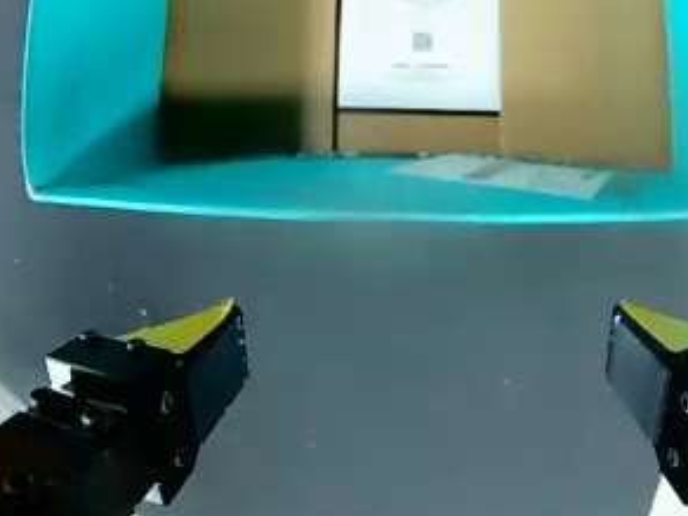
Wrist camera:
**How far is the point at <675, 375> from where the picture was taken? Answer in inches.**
3.1 inches

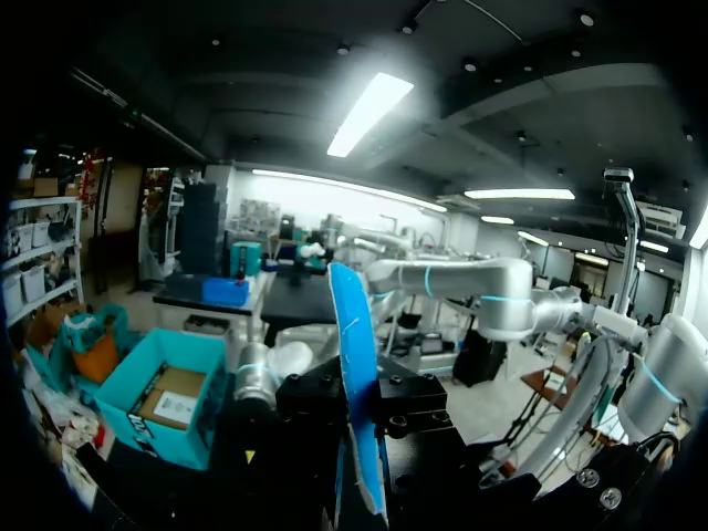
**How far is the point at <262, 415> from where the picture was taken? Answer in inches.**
13.8 inches

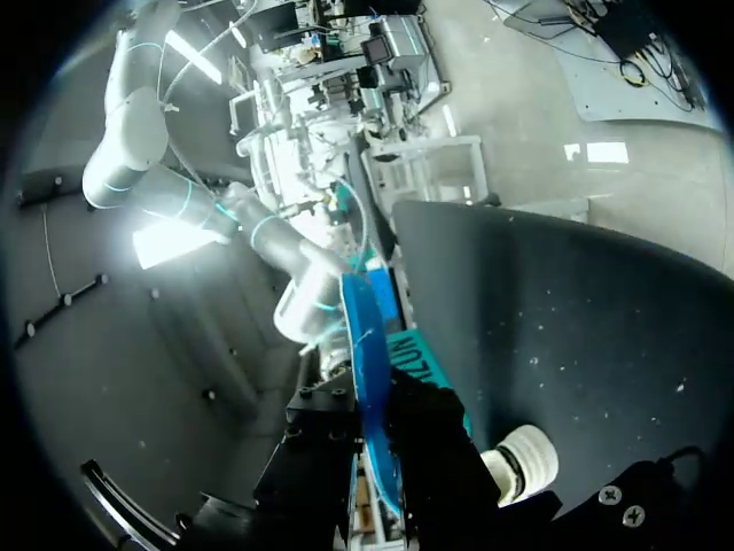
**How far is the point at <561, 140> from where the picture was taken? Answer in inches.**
23.7 inches

